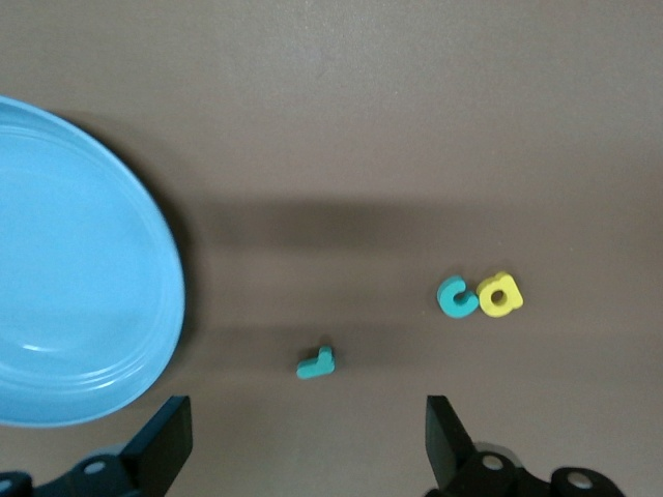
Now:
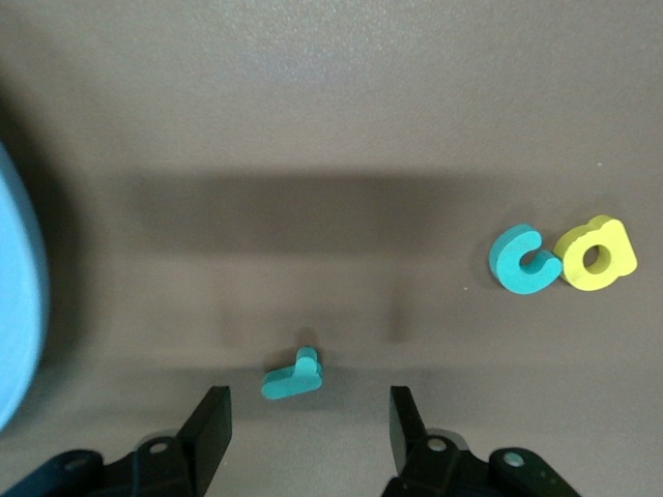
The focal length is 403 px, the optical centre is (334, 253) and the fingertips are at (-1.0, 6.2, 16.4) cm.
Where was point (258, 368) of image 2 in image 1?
[295, 358]
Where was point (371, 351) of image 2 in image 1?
[364, 350]
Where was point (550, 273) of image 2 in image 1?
[472, 305]
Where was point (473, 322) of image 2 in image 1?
[427, 334]
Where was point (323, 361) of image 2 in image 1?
[335, 355]
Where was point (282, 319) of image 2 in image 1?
[311, 325]
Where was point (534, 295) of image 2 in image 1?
[462, 318]
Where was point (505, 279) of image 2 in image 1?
[445, 307]
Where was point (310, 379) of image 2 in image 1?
[327, 366]
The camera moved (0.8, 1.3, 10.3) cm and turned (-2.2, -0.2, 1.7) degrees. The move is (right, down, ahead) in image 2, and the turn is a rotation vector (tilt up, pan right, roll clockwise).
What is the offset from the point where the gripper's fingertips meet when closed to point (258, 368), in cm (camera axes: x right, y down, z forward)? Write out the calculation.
Match in image 1: (295, 358)
Lens distortion: small
Without the rotation = (295, 358) rotated by (2.2, 0.2, -1.7) degrees = (300, 343)
Disparity in x = 300 - 258 = 42 px
Pixels from centre = 300 - 334 = -34 px
Depth = (focal length · move right - pixels from centre · move ahead) / disparity = (403 · 0.8 - (-34) · 10.3) / 42 = (322.4 - (-350.2)) / 42 = 672.6 / 42 = 16.0 cm
Right of the camera = (x - centre x) · depth / focal length = (258 - 334) · 16.0 / 403 = -3.0 cm
Down from the camera = (y - centre y) · depth / focal length = (368 - 253) · 16.0 / 403 = 4.6 cm
Offset = (right, down, depth) - fingertips = (-3.0, 4.6, 16.0) - (-1.0, 6.2, 16.4) = (-2.0, -1.6, -0.4) cm
Would the fingertips close on that exact spot? maybe
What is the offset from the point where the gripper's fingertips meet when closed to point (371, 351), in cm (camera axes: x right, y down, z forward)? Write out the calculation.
Match in image 1: (364, 350)
Lens distortion: small
Without the rotation = (364, 350) rotated by (2.2, 0.2, -1.7) degrees = (368, 333)
Disparity in y = 333 - 351 = -18 px
Pixels from centre = 333 - 253 = 80 px
Depth = (focal length · move down - pixels from centre · move ahead) / disparity = (403 · 1.3 - 80 · 10.3) / (-18) = (523.9 - 824) / (-18) = -300.1 / (-18) = 16.7 cm
Right of the camera = (x - centre x) · depth / focal length = (371 - 334) · 16.7 / 403 = 1.5 cm
Down from the camera = (y - centre y) · depth / focal length = (351 - 253) · 16.7 / 403 = 4.1 cm
Offset = (right, down, depth) - fingertips = (1.5, 4.1, 16.7) - (-1.0, 6.2, 16.4) = (2.5, -2.1, 0.3) cm
Would the fingertips close on that exact spot? no
